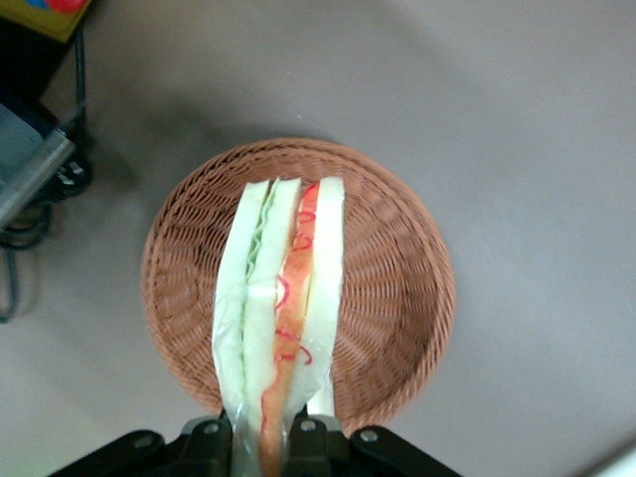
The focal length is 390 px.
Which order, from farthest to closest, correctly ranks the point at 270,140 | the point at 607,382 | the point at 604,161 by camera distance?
the point at 607,382, the point at 604,161, the point at 270,140

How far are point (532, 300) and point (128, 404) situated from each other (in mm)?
467

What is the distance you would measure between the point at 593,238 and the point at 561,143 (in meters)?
0.095

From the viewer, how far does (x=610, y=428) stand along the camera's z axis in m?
0.395

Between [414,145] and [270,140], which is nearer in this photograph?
[270,140]

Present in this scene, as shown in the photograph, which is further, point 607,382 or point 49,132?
point 607,382

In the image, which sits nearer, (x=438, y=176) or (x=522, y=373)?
(x=438, y=176)

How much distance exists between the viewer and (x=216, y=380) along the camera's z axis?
395 millimetres

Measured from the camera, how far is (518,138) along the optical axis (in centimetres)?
35.4

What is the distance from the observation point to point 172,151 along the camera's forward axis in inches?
15.53

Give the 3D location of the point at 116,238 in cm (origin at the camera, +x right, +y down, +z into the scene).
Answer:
(-22.3, -0.6, 42.0)

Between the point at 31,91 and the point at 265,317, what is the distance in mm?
418

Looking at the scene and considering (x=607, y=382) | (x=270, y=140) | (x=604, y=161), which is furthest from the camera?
(x=607, y=382)

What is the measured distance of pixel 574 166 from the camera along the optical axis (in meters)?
0.353

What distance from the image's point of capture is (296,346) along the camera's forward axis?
12.9cm

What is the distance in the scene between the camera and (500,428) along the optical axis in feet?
1.342

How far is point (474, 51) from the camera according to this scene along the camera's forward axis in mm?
345

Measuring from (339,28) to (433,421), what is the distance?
0.411m

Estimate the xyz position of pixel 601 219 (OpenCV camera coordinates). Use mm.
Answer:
(263, -23, 358)

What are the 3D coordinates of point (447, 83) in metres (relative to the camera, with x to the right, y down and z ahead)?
(0.117, -0.147, 0.353)

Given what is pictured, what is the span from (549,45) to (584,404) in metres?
0.352

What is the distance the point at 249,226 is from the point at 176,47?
30.7 cm

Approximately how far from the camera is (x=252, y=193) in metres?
0.171
